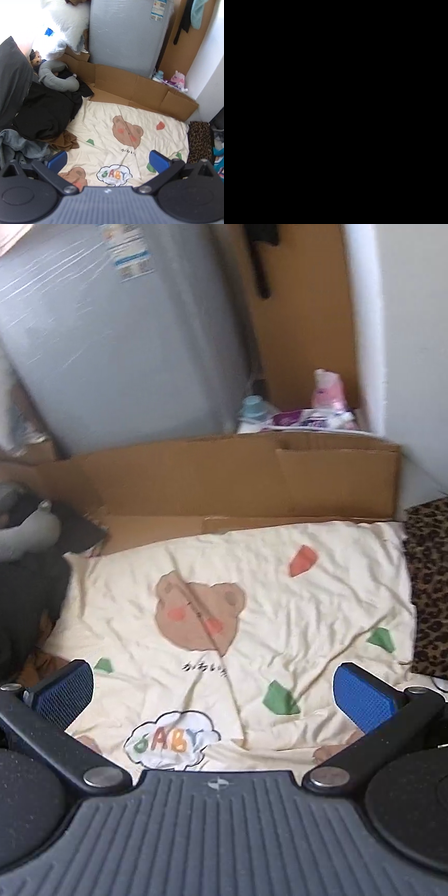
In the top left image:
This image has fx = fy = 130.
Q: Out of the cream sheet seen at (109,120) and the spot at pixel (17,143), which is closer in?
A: The spot at pixel (17,143), I think.
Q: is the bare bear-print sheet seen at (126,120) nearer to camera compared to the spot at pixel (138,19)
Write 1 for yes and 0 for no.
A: 0
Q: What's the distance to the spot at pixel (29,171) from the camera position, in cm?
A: 7.2 centimetres or so.
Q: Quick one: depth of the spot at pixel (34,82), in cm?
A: 64.0 centimetres.
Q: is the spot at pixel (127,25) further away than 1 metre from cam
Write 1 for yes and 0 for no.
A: 0
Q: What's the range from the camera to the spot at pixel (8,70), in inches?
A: Its depth is about 17.9 inches.
